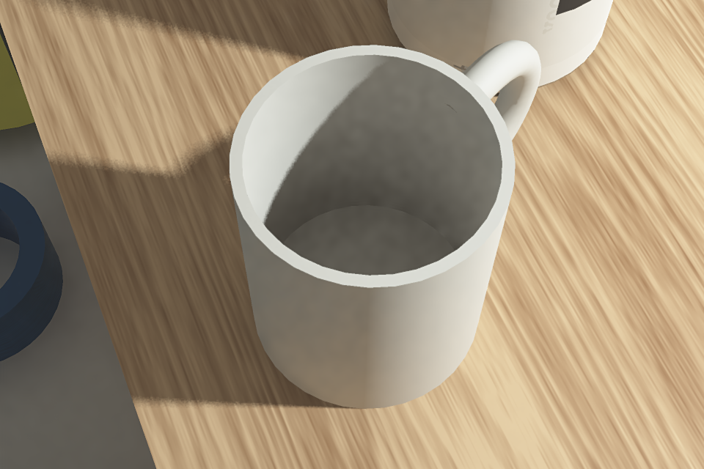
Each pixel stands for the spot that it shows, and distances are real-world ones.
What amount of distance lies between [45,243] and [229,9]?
1.050ft

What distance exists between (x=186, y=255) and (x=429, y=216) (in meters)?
0.074

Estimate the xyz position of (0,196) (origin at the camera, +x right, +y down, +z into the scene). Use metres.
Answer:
(-0.212, -0.023, 0.674)

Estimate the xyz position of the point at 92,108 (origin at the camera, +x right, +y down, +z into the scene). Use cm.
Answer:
(-8.4, -4.1, 36.4)

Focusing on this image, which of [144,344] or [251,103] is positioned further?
[144,344]

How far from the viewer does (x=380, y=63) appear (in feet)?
0.917

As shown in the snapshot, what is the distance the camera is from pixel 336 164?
12.56 inches

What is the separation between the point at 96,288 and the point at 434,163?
0.108 meters

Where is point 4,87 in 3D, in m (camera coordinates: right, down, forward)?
(-0.238, -0.101, 0.766)

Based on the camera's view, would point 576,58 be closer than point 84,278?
Yes

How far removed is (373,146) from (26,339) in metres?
0.422

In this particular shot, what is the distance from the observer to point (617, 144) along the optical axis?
35.8cm

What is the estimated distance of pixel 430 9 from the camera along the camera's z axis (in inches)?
13.44

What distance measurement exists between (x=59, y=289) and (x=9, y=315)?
54 millimetres

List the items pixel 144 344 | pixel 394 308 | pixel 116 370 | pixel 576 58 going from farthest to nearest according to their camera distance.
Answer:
1. pixel 116 370
2. pixel 576 58
3. pixel 144 344
4. pixel 394 308

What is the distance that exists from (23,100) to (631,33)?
489 mm

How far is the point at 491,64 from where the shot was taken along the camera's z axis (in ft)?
0.939

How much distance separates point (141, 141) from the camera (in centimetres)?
35.8

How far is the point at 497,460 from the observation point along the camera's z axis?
0.308 m

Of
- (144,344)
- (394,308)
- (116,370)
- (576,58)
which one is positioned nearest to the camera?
(394,308)

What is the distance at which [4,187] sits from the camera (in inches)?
26.65

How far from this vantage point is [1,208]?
670mm
